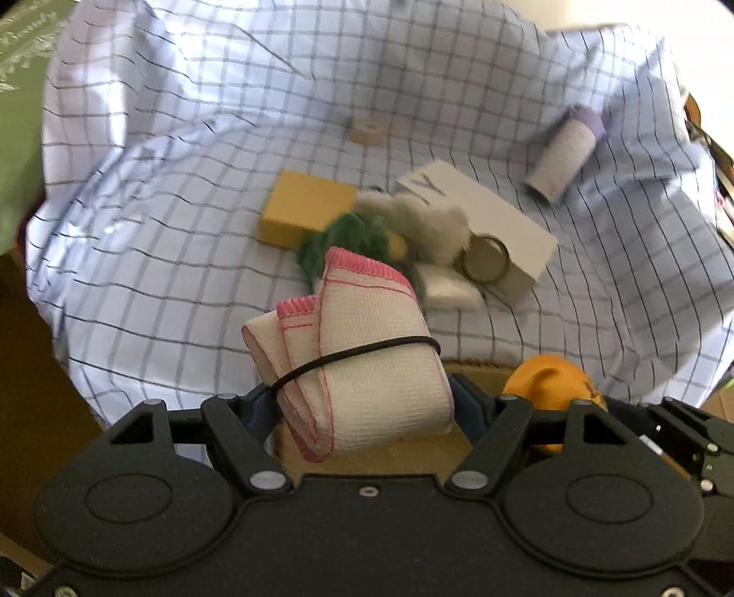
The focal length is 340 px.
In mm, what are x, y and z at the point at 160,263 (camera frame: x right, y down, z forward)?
(-205, -35, 288)

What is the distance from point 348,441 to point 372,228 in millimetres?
200

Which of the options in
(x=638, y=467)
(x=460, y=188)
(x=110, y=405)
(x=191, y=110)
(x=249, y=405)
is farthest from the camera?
(x=191, y=110)

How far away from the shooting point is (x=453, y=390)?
12.4 cm

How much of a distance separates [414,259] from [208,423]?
0.896ft

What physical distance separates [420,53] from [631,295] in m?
0.457

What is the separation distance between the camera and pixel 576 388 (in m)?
0.161

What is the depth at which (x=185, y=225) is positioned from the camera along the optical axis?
0.317m

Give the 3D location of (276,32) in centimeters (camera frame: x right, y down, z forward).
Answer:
(-13.1, -37.3, 35.9)

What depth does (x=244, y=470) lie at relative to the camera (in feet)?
0.201

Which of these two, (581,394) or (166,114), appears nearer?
(581,394)

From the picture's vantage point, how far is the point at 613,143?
415mm

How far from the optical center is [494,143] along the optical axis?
0.505 metres

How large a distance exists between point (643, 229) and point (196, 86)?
670 mm

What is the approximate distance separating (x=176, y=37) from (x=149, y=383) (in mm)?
447

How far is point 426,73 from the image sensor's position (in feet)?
1.419

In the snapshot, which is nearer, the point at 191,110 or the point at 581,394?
the point at 581,394

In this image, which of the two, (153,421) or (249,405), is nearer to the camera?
(153,421)

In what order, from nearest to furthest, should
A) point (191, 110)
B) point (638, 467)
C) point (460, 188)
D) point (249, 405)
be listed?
point (638, 467) < point (249, 405) < point (460, 188) < point (191, 110)

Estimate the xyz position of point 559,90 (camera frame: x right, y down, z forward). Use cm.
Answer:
(30.7, -34.1, 41.8)

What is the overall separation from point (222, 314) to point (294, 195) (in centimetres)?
13.8

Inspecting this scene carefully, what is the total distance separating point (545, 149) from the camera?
1.628 feet

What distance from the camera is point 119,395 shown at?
0.796 feet
